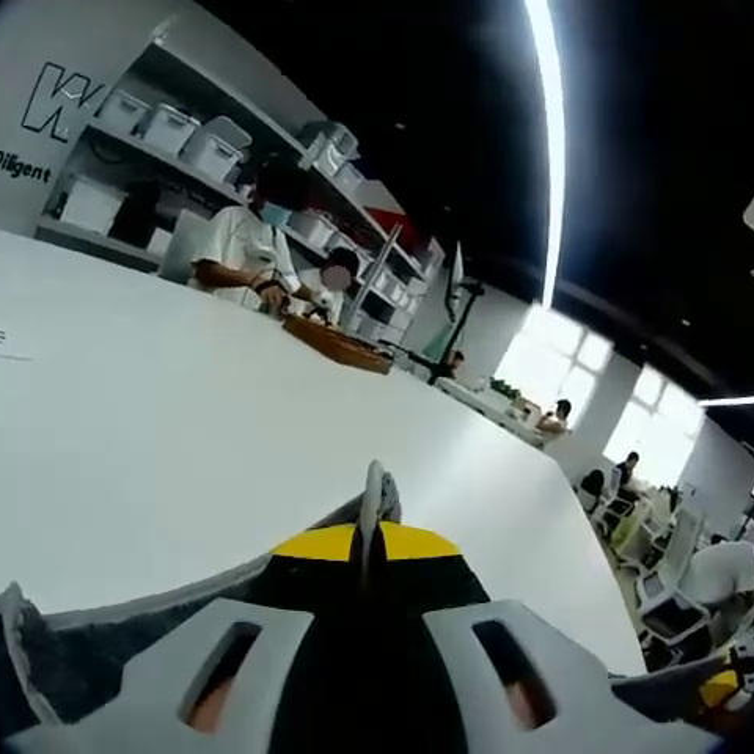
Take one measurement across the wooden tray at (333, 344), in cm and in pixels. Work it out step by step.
Physical size ≈ 39.0 cm
Edge pixels: (286, 320), (389, 372)
Size in pixels = √((389 − 286)² + (372 − 320)²) = 115 px
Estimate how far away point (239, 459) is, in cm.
24.1
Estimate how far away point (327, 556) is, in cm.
8.2
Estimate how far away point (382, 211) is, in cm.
393.0
